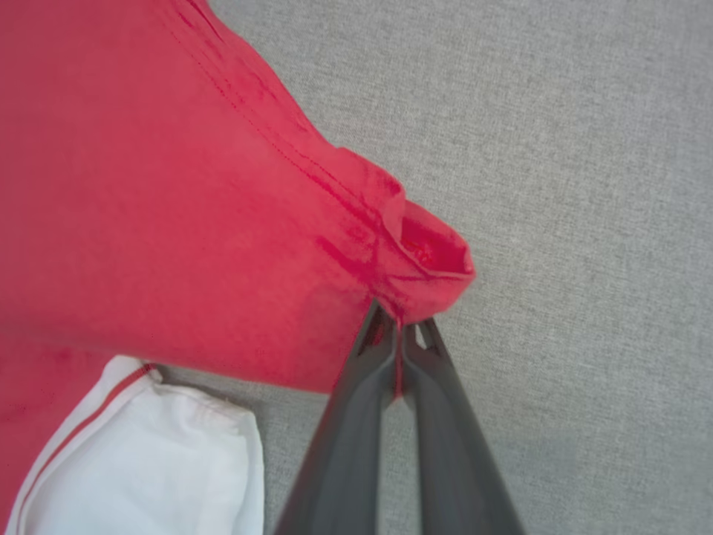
Query: Along the viewing direction, how far away is the spot at pixel (x=403, y=176) (cm)? Roughly is fine. Number only.
Result: 16
Query: How far from the spot at pixel (x=605, y=167) is the spot at pixel (x=403, y=176) (cm)? Roughly is fine. Number only.
Result: 9
Query: the camera and the spot at pixel (x=307, y=64) less than 30 cm apart?
Result: yes
Query: How far is the spot at pixel (x=262, y=250) from where the picture was taken (cm)? Roughly is fine. Number only.
Result: 16
Query: Camera distance of the spot at pixel (x=180, y=342) (cm)? Roughly is fine. Number only.
Result: 15
Query: How far is the spot at pixel (x=307, y=64) to the spot at pixel (x=180, y=342) (cm)? Roughly is fine. Number only.
Result: 13
Query: Compute the depth of the spot at pixel (x=138, y=238) in camera coordinates. [cm] Roughly is fine. Number only.
Result: 16
Query: how far apart the spot at pixel (x=388, y=203) and the spot at pixel (x=138, y=238)
[cm] Roughly is fine. Number only.
Result: 11
